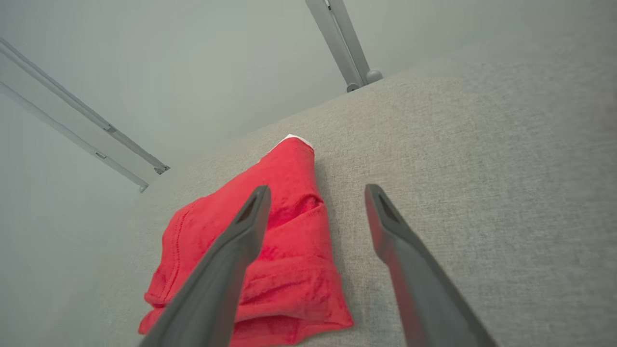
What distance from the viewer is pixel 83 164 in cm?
90.8

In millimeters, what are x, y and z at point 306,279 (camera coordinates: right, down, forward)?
(-1, 64, 142)

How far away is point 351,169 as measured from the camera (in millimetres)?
237

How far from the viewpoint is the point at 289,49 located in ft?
2.034

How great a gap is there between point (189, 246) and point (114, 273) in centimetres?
30.1

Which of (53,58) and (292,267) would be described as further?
(53,58)

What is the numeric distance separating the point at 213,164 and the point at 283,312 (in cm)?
36.0

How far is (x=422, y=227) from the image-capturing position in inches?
6.52

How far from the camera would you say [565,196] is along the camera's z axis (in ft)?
0.437

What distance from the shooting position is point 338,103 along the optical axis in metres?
0.362

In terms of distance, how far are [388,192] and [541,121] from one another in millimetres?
122

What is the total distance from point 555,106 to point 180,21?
77.5 centimetres

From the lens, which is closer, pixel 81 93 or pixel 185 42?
pixel 185 42

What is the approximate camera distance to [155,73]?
763 millimetres

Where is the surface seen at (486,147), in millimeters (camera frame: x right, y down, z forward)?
(136, -20, 179)

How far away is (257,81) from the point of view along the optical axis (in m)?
0.712

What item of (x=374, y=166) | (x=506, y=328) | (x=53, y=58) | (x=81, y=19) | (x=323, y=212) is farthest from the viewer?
(x=53, y=58)

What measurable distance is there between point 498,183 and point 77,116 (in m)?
1.337

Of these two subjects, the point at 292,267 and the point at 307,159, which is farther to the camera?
the point at 307,159

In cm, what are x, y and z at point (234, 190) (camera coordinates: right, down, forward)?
(-6.9, 1.6, 22.5)

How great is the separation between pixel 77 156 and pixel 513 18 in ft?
4.661

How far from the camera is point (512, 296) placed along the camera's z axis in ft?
0.395

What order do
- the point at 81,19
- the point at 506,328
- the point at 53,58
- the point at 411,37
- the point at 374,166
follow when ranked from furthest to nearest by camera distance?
the point at 53,58 → the point at 81,19 → the point at 411,37 → the point at 374,166 → the point at 506,328
